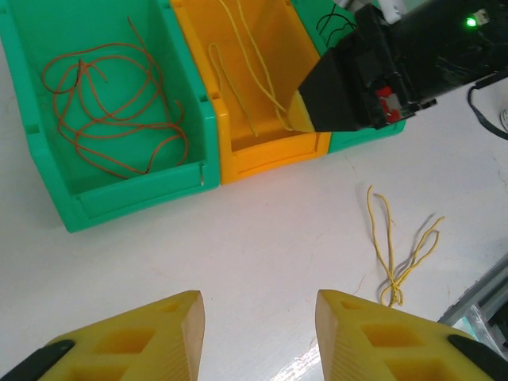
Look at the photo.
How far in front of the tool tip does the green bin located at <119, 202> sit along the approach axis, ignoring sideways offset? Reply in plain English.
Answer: The gripper's remaining advance to be level with the green bin located at <119, 202> is 0.134 metres.
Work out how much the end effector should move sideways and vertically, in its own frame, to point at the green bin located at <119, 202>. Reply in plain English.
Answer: The alignment correction needed for the green bin located at <119, 202> in gripper coordinates is 0.102 metres to the left and 0.036 metres down.
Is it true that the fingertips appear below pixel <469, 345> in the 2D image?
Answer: No.
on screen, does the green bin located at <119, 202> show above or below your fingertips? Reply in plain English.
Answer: The green bin located at <119, 202> appears above the fingertips in the photo.
